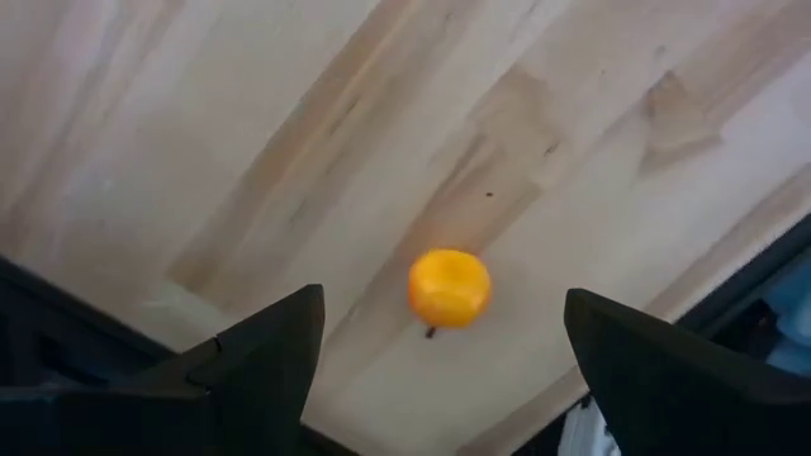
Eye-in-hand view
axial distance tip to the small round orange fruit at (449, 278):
0.037 m
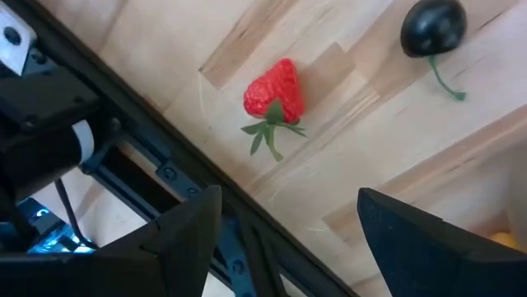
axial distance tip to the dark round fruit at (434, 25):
0.026 m
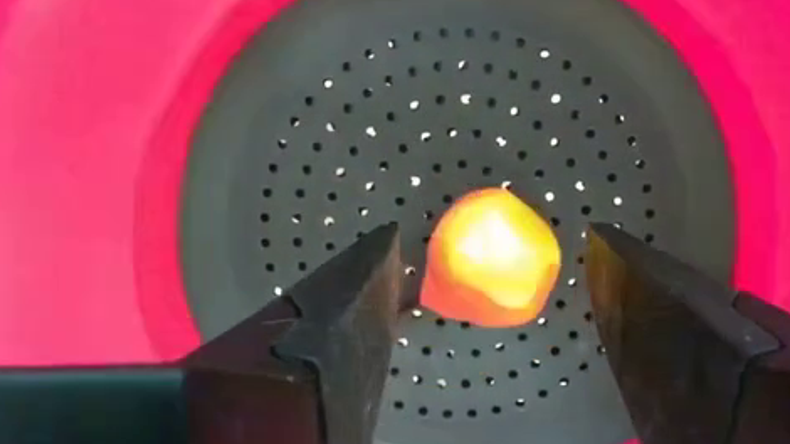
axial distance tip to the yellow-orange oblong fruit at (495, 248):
0.010 m
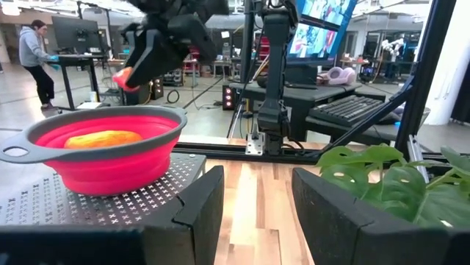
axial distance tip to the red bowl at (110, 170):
0.141 m
